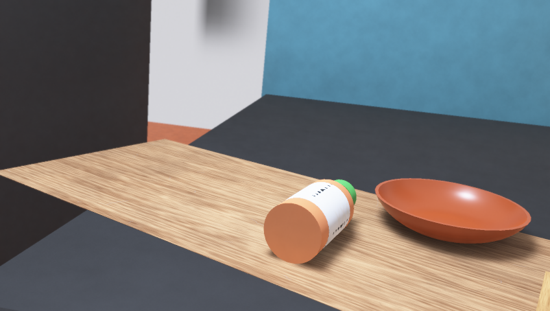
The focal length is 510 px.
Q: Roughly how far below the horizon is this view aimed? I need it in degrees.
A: 14 deg
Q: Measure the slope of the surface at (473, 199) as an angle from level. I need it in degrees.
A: 48 deg
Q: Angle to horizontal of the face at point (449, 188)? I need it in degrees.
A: 57 deg
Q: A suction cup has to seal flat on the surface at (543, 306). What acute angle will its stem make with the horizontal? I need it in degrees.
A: 90 deg
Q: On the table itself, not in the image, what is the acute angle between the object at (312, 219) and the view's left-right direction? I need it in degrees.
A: 64 deg
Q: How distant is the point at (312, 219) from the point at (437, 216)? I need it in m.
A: 0.185 m
